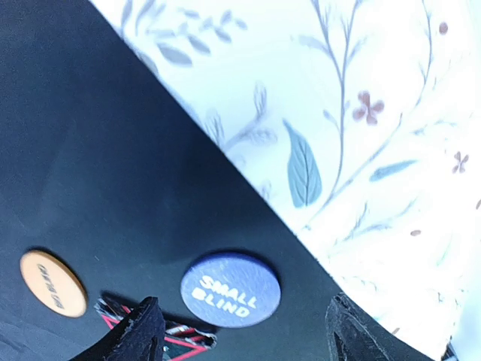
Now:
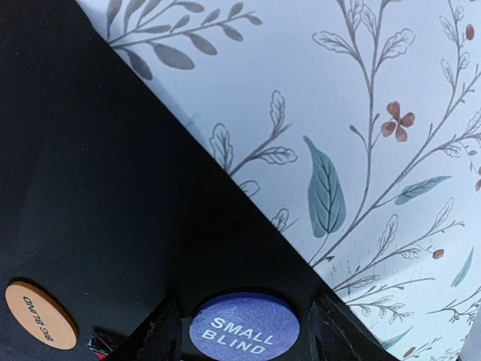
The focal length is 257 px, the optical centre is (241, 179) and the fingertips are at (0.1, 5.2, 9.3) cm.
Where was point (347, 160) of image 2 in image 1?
[321, 141]
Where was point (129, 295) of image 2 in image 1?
[135, 258]
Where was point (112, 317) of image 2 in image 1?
[119, 280]
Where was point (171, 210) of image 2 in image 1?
[173, 180]
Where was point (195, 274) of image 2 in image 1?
[190, 236]
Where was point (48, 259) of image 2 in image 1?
[64, 228]
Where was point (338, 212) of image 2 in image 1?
[315, 186]
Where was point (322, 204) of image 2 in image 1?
[300, 179]
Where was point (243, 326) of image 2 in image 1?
[228, 286]
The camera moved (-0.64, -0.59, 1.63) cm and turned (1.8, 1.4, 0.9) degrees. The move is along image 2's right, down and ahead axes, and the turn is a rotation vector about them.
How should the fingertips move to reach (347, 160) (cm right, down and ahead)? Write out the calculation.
Match in image 1: (321, 141)
Lens distortion: small
Without the rotation = (321, 141) rotated by (-1.8, -1.4, -0.9) degrees = (313, 148)
Disparity in x = 313 - 347 = -34 px
Pixels from centre = 313 - 241 = 72 px
Depth = (focal length * move right - pixels from centre * move ahead) / disparity = (257 * (-0.64) - 72 * 1.63) / (-34) = (-164.48 - 117.36) / (-34) = -281.84 / (-34) = 8.3 cm
Right of the camera ~ 3.6 cm
Down from the camera ~ -0.6 cm
From the fingertips = (right, down, depth) - fingertips = (3.6, -0.6, 8.3) - (0.1, 5.2, 9.3) = (3.5, -5.8, -1.0) cm
Between the fingers? no
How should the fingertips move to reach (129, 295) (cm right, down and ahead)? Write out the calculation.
Match in image 1: (135, 258)
Lens distortion: too large to triangulate
Depth ~ 9.0 cm
Right of the camera ~ -4.5 cm
Down from the camera ~ 4.7 cm
From the fingertips = (right, down, depth) - fingertips = (-4.5, 4.7, 9.0) - (0.1, 5.2, 9.3) = (-4.6, -0.5, -0.3) cm
Between the fingers? maybe
